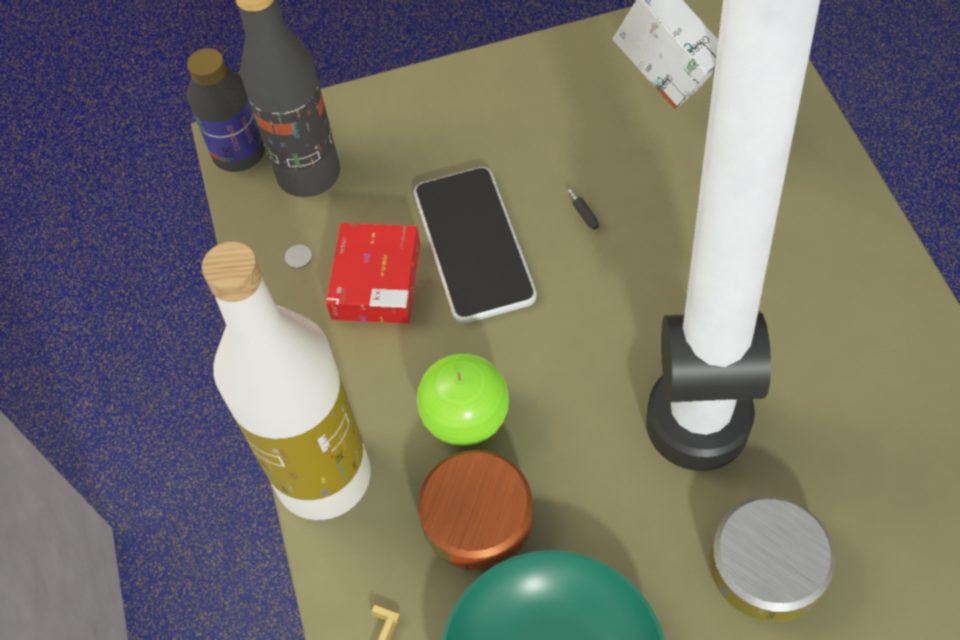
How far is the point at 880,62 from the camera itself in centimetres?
217.0

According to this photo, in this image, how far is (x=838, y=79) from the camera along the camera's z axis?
215.4 cm

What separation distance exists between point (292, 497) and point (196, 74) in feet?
1.21

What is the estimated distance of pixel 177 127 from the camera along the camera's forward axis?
218.8 cm

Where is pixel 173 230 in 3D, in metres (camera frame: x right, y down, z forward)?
(-0.550, -0.161, 2.066)

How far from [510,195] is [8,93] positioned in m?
1.59

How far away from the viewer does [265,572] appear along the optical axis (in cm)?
173.3

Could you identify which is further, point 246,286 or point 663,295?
point 663,295

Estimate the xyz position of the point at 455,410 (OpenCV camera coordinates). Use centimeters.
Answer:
(-1.8, 6.8, 85.9)

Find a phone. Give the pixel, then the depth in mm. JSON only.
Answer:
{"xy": [474, 245], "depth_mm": 995}

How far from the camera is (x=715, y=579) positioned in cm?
83.2

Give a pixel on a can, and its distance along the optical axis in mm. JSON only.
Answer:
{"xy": [772, 558], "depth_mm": 813}

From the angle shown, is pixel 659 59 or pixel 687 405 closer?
pixel 687 405

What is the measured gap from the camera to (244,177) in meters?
1.06

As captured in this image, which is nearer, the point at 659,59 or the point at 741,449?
the point at 741,449

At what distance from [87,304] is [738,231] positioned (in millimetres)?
1559

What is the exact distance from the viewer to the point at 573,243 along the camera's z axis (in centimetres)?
100.0

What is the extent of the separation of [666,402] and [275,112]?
39.3 centimetres

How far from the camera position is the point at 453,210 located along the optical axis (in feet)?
3.33
